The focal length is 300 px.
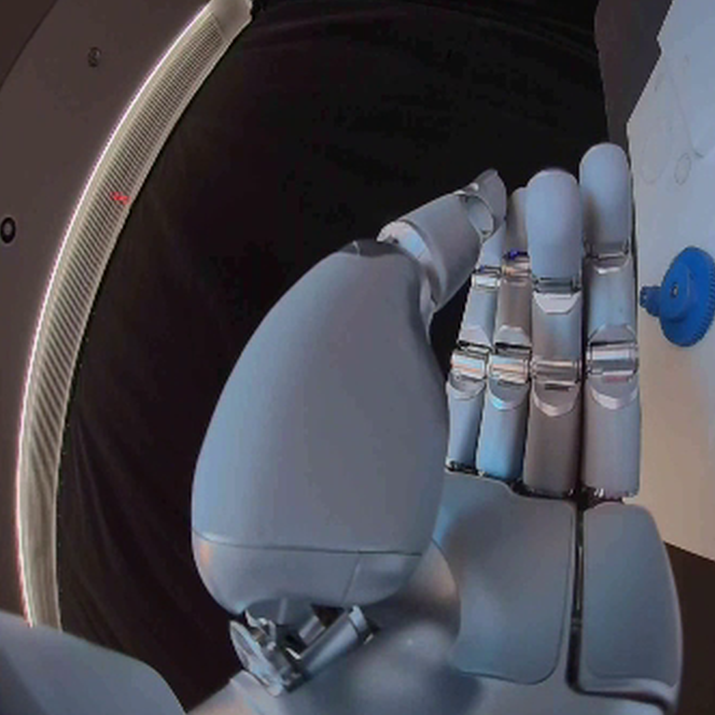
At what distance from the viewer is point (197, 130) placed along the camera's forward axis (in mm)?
873

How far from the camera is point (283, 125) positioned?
2.483ft

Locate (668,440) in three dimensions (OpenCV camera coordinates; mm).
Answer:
(212, 61, 125)

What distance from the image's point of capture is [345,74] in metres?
0.73

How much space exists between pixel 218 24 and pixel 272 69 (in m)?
0.47

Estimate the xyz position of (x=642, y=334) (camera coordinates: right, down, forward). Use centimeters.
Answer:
(25.4, -0.5, 17.7)

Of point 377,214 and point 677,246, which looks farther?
point 377,214

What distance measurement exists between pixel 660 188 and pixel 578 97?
0.67m

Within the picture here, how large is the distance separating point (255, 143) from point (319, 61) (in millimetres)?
324

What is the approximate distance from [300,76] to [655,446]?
3.662ft

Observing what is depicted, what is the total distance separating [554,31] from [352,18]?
2.464 feet

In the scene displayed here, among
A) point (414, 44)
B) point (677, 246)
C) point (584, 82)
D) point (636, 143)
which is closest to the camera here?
point (677, 246)

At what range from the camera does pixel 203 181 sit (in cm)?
80.9

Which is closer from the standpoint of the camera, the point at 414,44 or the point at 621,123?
the point at 621,123

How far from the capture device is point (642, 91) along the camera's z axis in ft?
0.51

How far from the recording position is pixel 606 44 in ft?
0.77

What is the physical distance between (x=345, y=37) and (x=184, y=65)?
0.69 metres

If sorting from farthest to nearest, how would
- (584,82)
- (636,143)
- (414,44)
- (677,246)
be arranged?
(414,44) > (584,82) > (636,143) > (677,246)

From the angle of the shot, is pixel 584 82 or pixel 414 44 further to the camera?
pixel 414 44

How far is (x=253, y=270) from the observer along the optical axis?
704mm

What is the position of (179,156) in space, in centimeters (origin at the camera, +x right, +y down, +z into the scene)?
(-68.6, -54.5, 87.3)

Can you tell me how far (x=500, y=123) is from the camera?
22.49 inches

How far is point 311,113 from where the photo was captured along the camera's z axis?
73.6cm
